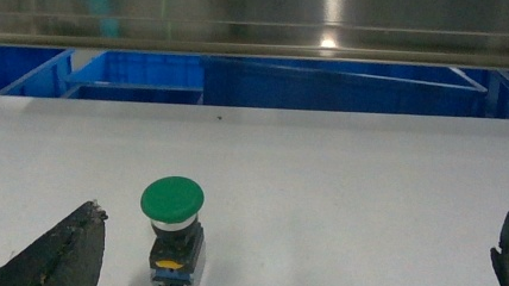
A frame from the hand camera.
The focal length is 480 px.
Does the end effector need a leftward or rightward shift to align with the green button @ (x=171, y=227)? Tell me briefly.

The green button @ (x=171, y=227) lies to the gripper's left.

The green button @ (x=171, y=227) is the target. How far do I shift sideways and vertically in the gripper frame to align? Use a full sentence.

Move the gripper 0.062 metres to the left and 0.130 metres down.

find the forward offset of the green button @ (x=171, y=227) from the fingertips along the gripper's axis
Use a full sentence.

Measured along the approach axis, the fingertips are short of the green button @ (x=171, y=227) by 0.130 metres.

